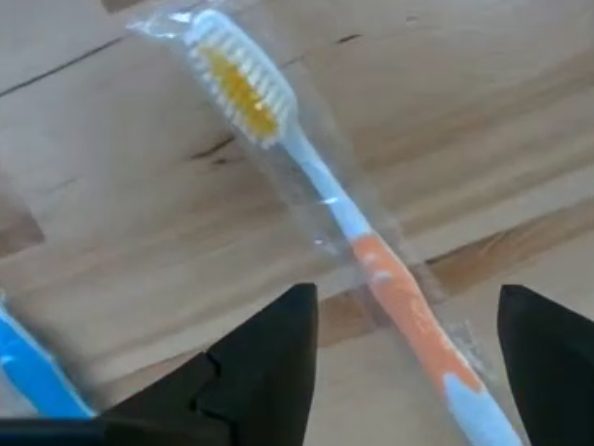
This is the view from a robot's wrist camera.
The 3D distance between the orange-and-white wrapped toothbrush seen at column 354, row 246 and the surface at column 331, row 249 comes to 0.7 centimeters.
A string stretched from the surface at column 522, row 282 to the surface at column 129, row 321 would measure 12.0 centimeters.
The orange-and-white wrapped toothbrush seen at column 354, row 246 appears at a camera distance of 15.6 centimeters.
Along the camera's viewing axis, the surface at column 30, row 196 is 14.5 centimeters out.
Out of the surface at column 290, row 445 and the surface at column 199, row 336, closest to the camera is the surface at column 290, row 445.
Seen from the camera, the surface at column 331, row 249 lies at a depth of 15.6 centimeters.
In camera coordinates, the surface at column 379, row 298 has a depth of 16.2 centimeters.
